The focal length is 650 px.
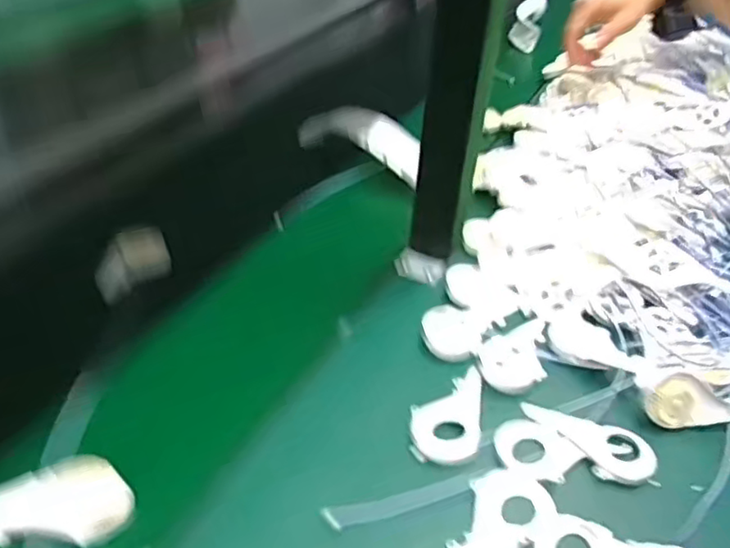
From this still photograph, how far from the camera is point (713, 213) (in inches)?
27.33

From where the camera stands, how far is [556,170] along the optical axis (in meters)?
0.726

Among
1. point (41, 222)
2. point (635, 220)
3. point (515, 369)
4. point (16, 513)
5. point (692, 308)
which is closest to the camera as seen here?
point (16, 513)

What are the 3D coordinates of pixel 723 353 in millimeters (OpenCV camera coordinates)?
(299, 66, 527)

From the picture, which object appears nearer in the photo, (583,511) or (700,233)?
(583,511)

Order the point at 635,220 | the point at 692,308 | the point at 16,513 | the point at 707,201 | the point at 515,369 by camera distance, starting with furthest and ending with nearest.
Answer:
the point at 707,201, the point at 635,220, the point at 692,308, the point at 515,369, the point at 16,513

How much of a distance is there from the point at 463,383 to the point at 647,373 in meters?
0.147

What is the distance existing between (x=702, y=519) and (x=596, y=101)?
0.605 meters

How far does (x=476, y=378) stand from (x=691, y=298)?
23.9cm

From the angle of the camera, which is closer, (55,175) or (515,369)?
(515,369)

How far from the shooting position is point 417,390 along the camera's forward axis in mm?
493

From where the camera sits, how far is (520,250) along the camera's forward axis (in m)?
0.629

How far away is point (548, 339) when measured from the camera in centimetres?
54.7

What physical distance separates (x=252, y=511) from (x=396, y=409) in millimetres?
128

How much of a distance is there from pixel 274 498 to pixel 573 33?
701 millimetres

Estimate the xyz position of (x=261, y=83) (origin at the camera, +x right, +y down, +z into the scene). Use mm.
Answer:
(-158, -293, 1020)

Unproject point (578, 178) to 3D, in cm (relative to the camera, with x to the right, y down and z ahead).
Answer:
(23.1, -10.3, 69.5)

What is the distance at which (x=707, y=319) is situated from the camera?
55.9 centimetres

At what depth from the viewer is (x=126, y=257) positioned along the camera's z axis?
1.979ft

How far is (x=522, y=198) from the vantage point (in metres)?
0.694

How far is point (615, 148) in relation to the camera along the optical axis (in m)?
0.746

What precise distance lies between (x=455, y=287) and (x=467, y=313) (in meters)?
0.027

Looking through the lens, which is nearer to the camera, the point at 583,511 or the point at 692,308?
the point at 583,511
